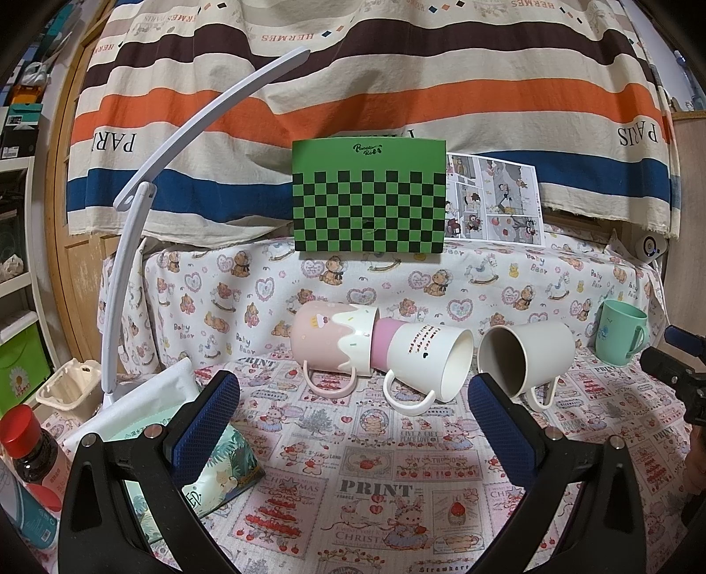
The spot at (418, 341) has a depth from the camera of 25.7 centimeters.
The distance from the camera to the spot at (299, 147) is 26.9 centimeters.
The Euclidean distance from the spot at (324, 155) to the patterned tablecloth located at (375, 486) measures 31.9 centimeters.
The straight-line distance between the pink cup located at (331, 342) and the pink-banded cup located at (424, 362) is 9.8 centimeters.
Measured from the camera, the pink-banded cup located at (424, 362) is 24.1 centimeters away.
